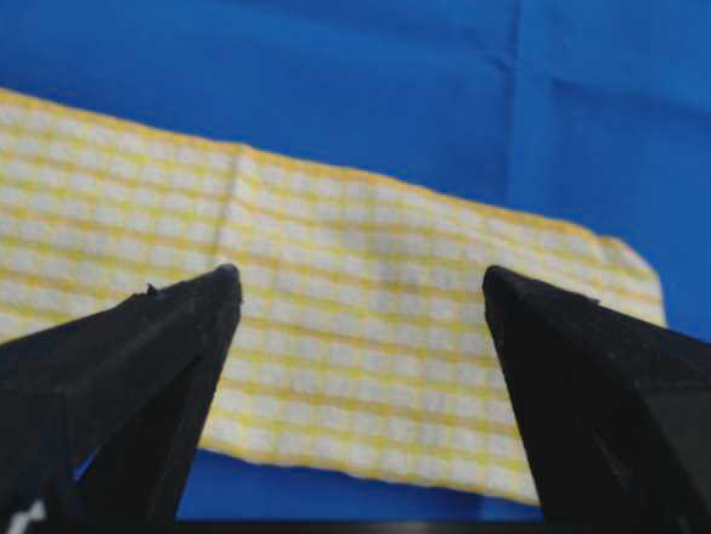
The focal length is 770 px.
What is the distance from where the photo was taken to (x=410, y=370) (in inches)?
12.45

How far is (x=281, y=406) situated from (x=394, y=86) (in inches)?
6.68

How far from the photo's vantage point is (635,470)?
94 millimetres

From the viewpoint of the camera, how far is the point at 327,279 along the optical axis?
1.079 ft

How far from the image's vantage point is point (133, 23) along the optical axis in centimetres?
36.9

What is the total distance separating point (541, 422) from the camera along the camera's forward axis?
135 mm

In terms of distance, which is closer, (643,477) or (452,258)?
(643,477)

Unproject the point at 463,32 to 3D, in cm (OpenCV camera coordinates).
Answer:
(5.6, -12.2, 40.1)

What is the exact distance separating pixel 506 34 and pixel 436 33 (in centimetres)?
3.8

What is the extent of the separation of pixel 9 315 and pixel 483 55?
10.11 inches

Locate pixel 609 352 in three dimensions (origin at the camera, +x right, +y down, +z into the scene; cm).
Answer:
(3.5, 1.2, 10.7)

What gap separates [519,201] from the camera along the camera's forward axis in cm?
36.4

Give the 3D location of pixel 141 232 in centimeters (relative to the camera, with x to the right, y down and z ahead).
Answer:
(-9.0, -1.4, 32.6)

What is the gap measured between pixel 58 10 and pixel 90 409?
0.33m

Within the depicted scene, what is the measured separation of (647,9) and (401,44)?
149 millimetres

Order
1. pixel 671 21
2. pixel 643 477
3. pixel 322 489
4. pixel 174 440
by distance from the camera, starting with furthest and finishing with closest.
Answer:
pixel 671 21 > pixel 322 489 > pixel 174 440 > pixel 643 477

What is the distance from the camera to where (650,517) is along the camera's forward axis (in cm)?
9.0

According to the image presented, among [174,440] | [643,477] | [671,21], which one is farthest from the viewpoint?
[671,21]

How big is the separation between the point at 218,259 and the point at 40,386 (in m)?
0.23

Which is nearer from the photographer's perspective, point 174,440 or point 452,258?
point 174,440

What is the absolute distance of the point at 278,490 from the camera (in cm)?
29.3

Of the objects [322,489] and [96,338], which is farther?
[322,489]

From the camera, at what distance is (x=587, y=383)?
0.11 m
